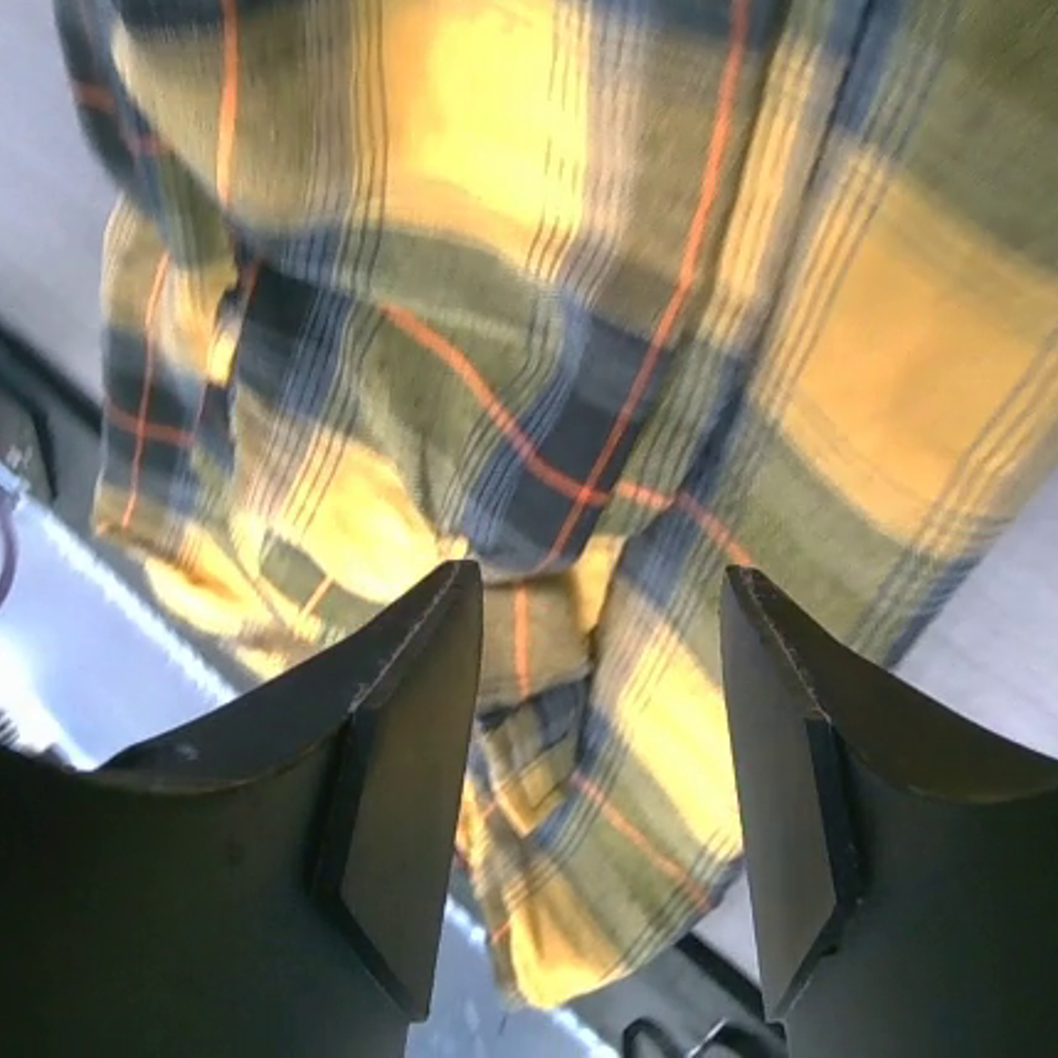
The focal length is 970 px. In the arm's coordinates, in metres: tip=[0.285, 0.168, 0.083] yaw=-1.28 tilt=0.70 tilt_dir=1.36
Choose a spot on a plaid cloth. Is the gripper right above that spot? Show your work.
Plaid cloth: pixel (607, 237)
Going straight down, the gripper lands at: (773, 433)
Offset right in the image ≈ -0.034 m
Offset up in the image ≈ 0.034 m
Image right, in the arm's axes = (cos(yaw), sin(yaw)) = (cos(-1.28), sin(-1.28)) = (0.287, -0.958)
Image up, in the arm's axes = (-sin(yaw), cos(yaw)) = (0.958, 0.287)
Move = offset right × image right + offset up × image up = -0.034 × (0.287, -0.958) + 0.034 × (0.958, 0.287) = (0.023, 0.042) m
Target = tip + move = (0.285, 0.168) + (0.023, 0.042) = (0.308, 0.210) m
Length of the move = √(0.023² + 0.042²) = 0.048 m
Lined up (within 0.02 m)? 0.048 ≥ 0.02, so no
